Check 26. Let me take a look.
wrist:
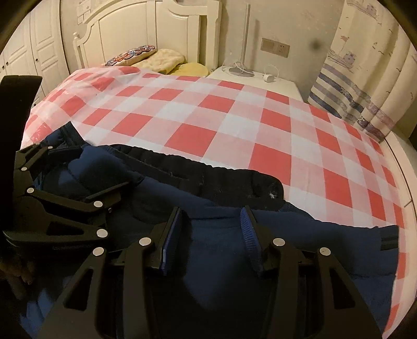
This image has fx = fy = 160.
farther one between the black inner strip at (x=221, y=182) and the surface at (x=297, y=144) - The surface at (x=297, y=144).
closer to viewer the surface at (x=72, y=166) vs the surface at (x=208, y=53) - The surface at (x=72, y=166).
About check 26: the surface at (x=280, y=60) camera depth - 0.75 meters.
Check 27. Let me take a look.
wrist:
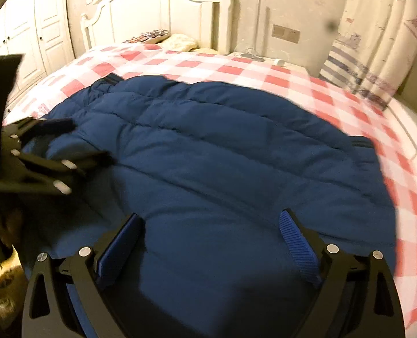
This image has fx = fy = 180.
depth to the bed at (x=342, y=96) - 0.34 meters.
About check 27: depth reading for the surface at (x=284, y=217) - 0.10 meters.
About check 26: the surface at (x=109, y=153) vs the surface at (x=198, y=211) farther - The surface at (x=109, y=153).
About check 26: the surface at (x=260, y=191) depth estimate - 0.15 meters.
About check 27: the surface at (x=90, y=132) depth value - 0.17 meters.
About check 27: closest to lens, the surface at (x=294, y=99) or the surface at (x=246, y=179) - The surface at (x=246, y=179).
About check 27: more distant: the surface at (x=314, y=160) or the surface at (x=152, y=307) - The surface at (x=314, y=160).
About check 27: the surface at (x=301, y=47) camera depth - 0.81 meters.
